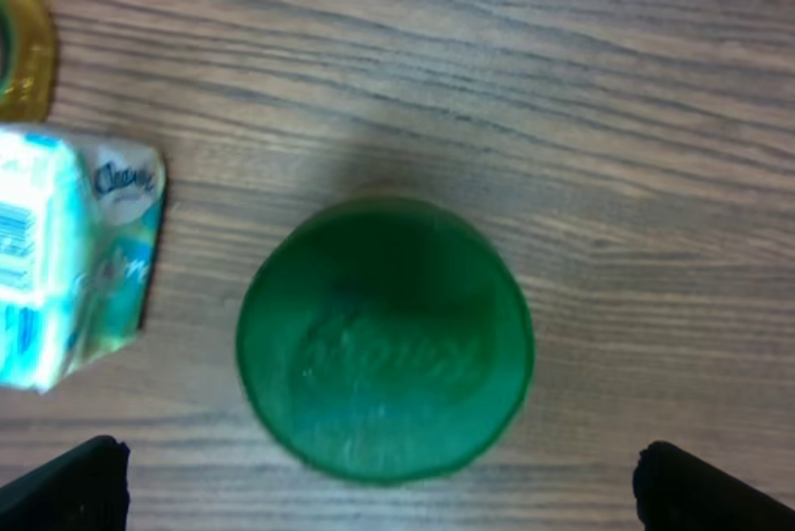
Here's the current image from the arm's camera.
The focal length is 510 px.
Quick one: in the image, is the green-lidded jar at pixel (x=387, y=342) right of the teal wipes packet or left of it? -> right
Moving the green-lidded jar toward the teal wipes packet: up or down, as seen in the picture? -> up
